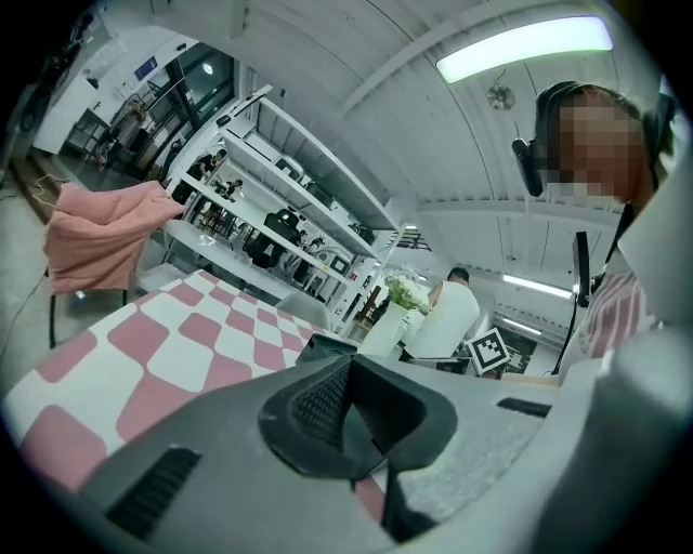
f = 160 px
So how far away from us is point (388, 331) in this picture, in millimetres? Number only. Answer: 548
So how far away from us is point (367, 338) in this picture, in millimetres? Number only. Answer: 559
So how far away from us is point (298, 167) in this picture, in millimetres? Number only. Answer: 1297
